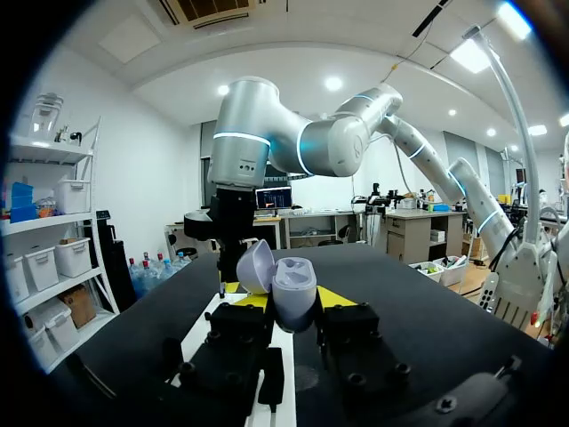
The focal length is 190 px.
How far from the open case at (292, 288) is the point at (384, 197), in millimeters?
approx. 2134 millimeters
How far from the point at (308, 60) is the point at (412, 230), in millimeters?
approx. 2123 millimeters
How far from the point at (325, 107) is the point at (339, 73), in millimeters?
approx. 935 millimeters
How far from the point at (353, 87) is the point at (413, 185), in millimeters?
approx. 2029 millimeters
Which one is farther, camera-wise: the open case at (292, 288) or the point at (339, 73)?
the point at (339, 73)
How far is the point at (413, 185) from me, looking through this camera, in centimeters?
approx. 290.3 centimeters
